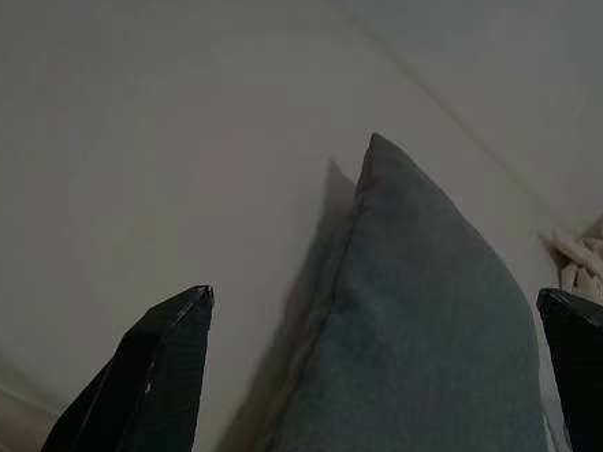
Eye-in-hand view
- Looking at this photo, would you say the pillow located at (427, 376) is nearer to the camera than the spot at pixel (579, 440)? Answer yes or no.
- no
